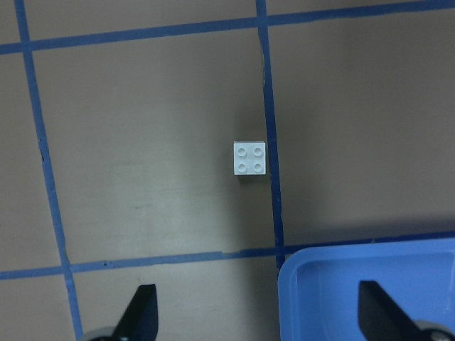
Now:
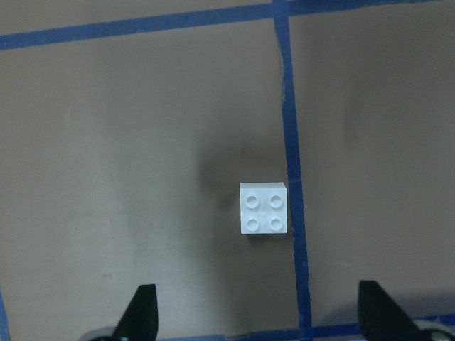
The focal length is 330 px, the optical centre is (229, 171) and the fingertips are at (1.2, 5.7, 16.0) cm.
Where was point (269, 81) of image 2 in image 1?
[254, 70]
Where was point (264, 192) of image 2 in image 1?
[250, 145]
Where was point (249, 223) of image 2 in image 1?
[239, 166]
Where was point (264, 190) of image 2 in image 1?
[250, 144]
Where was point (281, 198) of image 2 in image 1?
[262, 149]
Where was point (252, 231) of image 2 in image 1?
[241, 173]
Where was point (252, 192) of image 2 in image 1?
[241, 145]
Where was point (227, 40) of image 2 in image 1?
[225, 42]
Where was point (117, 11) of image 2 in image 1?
[150, 21]
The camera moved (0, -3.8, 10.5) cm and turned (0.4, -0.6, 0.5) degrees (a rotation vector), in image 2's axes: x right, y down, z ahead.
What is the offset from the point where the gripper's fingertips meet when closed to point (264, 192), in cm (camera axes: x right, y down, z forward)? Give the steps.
Same point in image 1: (250, 145)
Lens distortion: small
Corrected for the turn = (250, 145) rotated by (-0.4, 0.6, -0.5) degrees = (253, 147)
Disparity in y = 147 − 192 = -45 px
Pixels from centre = 147 − 171 = -24 px
Depth = (focal length × move down − pixels from centre × move ahead) ÷ disparity = (330 × (-3.8) − (-24) × 10.5) ÷ (-45) = (-1254 − (-252)) ÷ (-45) = -1002 ÷ (-45) = 22.3 cm
Right of the camera = (x − centre x) × depth ÷ focal length = (264 − 229) × 22.3 ÷ 330 = 2.4 cm
Down from the camera = (y − centre y) × depth ÷ focal length = (192 − 171) × 22.3 ÷ 330 = 1.4 cm
From the fingertips = (right, down, depth) − fingertips = (2.4, 1.4, 22.3) − (1.2, 5.7, 16.0) = (1.2, -4.3, 6.3) cm
Between the fingers? no
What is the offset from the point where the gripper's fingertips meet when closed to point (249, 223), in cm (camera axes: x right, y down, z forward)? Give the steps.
Same point in image 1: (239, 166)
Lens distortion: small
Corrected for the turn = (239, 166) rotated by (-0.4, 0.6, -0.5) degrees = (242, 168)
Disparity in y = 168 − 223 = -55 px
Pixels from centre = 168 − 171 = -3 px
Depth = (focal length × move down − pixels from centre × move ahead) ÷ disparity = (330 × (-3.8) − (-3) × 10.5) ÷ (-55) = (-1254 − (-31.5)) ÷ (-55) = -1222.5 ÷ (-55) = 22.2 cm
Right of the camera = (x − centre x) × depth ÷ focal length = (249 − 229) × 22.2 ÷ 330 = 1.3 cm
Down from the camera = (y − centre y) × depth ÷ focal length = (223 − 171) × 22.2 ÷ 330 = 3.5 cm
From the fingertips = (right, down, depth) − fingertips = (1.3, 3.5, 22.2) − (1.2, 5.7, 16.0) = (0.1, -2.2, 6.2) cm
Between the fingers? no
